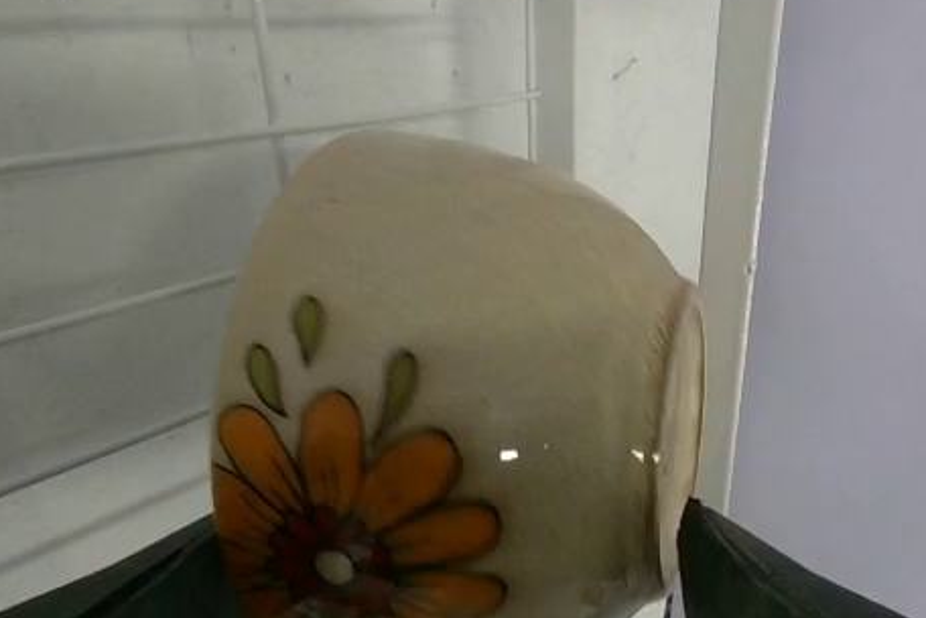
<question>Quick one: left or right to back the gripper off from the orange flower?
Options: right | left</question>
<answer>right</answer>
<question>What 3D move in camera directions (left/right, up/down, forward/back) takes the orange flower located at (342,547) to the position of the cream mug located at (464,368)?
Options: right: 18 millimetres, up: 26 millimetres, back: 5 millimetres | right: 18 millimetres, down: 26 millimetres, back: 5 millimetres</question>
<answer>right: 18 millimetres, up: 26 millimetres, back: 5 millimetres</answer>
